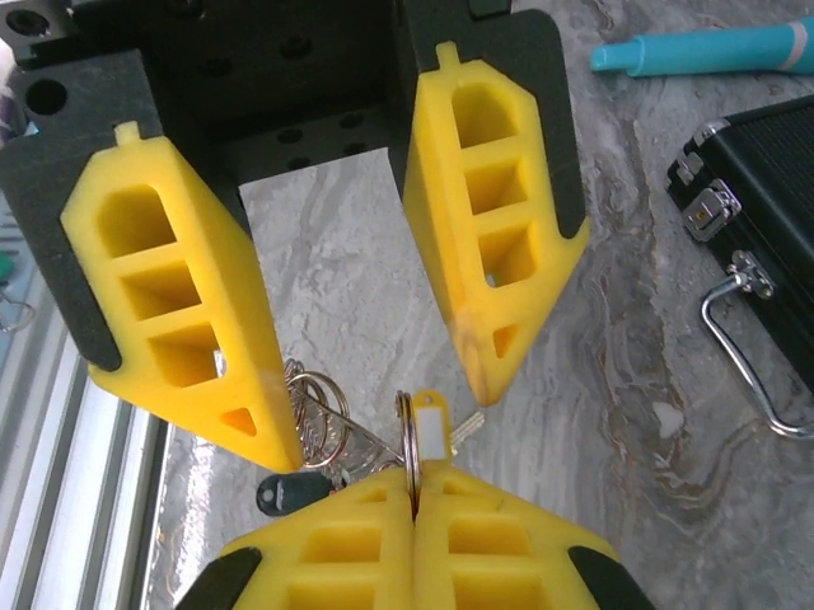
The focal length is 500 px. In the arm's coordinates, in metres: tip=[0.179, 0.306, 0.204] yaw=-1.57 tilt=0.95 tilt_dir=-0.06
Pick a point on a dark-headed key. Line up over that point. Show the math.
Dark-headed key: pixel (290, 491)
Spot straight below the gripper: (382, 549)
Gap right in the picture ~ -0.049 m
Gap up in the picture ~ 0.027 m
Picture right, in the arm's axes = (cos(yaw), sin(yaw)) = (cos(-1.57), sin(-1.57)) = (0.001, -1.000)
Picture up, in the arm's axes = (-sin(yaw), cos(yaw)) = (1.000, 0.001)
Move = gap right * picture right + gap up * picture up = -0.049 * (0.001, -1.000) + 0.027 * (1.000, 0.001) = (0.027, 0.049) m
New position = tip + move = (0.179, 0.306) + (0.027, 0.049) = (0.206, 0.355) m
Distance to move = sqrt(0.027**2 + 0.049**2) = 0.056 m
Lined up already (within 0.02 m)? 0.056 >= 0.02, so no
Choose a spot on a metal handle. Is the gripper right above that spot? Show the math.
Metal handle: pixel (751, 369)
Spot straight below the gripper: (382, 549)
Gap right in the picture ~ 0.225 m
Gap up in the picture ~ 0.096 m
Picture right, in the arm's axes = (cos(yaw), sin(yaw)) = (cos(-1.57), sin(-1.57)) = (0.001, -1.000)
Picture up, in the arm's axes = (-sin(yaw), cos(yaw)) = (1.000, 0.001)
Move = gap right * picture right + gap up * picture up = 0.225 * (0.001, -1.000) + 0.096 * (1.000, 0.001) = (0.096, -0.225) m
New position = tip + move = (0.179, 0.306) + (0.096, -0.225) = (0.275, 0.081) m
Distance to move = sqrt(0.096**2 + (-0.225)**2) = 0.245 m
Lined up (within 0.02 m)? 0.245 >= 0.02, so no
